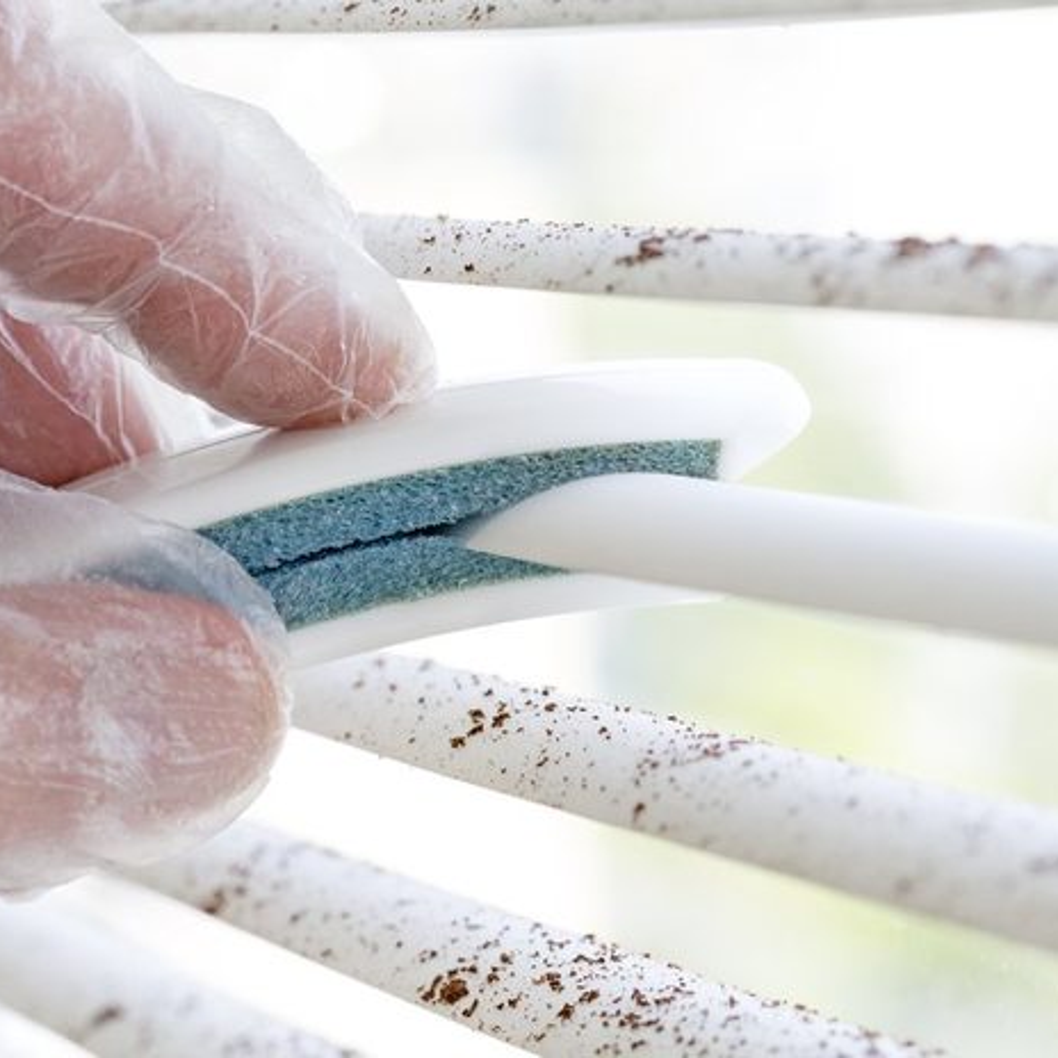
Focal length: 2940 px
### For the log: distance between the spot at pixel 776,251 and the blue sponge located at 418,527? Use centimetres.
Best guess: 4.1 cm.

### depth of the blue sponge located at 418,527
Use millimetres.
The camera is 251 mm from the blue sponge located at 418,527.

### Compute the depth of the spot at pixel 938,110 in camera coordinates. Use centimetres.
Estimated at 27.3 cm.

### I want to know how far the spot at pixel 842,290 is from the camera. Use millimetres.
228 mm or so.

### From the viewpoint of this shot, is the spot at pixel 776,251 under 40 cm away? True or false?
true

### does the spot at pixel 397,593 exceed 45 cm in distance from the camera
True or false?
false

